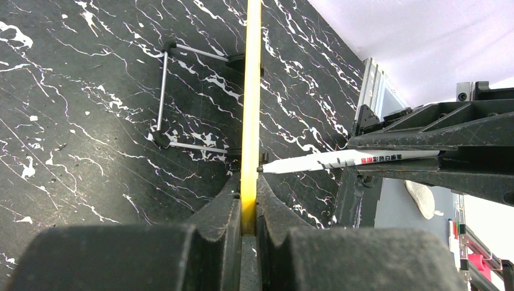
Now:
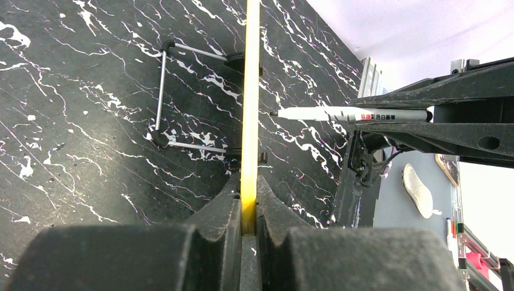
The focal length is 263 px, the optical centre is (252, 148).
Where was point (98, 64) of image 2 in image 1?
[100, 65]
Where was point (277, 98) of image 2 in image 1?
[278, 99]
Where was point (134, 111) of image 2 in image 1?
[135, 112]
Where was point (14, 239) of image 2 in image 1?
[16, 239]
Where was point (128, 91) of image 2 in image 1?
[129, 91]
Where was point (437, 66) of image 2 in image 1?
[440, 67]
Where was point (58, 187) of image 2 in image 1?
[60, 187]
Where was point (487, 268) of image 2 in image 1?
[489, 269]
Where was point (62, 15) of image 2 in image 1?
[64, 16]
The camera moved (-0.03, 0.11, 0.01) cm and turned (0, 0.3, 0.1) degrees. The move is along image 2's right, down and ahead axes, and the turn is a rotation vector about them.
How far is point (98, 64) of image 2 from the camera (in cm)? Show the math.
Match in image 1: (100, 65)
Lens distortion: small
With the camera's turn undone = (100, 65) rotated by (0, -0.3, -0.1) degrees = (98, 65)
Disparity in y = 65 − 64 = 1 px, too small to triangulate
Depth by eye ≈ 31.9 cm
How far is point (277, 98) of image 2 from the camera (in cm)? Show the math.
Match in image 1: (278, 99)
Lens distortion: small
With the camera's turn undone = (278, 99) rotated by (0, -0.3, -0.1) degrees = (277, 99)
Disparity in y = 99 − 98 = 1 px, too small to triangulate
Depth by eye ≈ 48.9 cm
